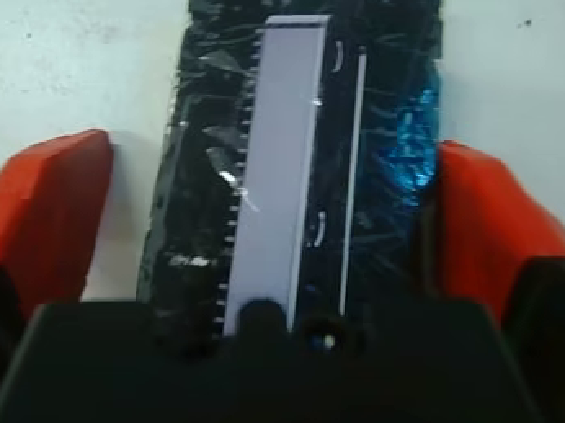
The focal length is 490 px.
In the depth comparison of the spot at pixel [489, 12] and the spot at pixel [92, 134], the closer one is the spot at pixel [92, 134].
The spot at pixel [196, 113] sits 11 cm from the camera.
Of the pair the spot at pixel [263, 361] and the spot at pixel [103, 288], the one farther out is the spot at pixel [103, 288].
The spot at pixel [505, 90] sits 13 cm from the camera.
The spot at pixel [384, 231] lies at roughly 10 cm from the camera.
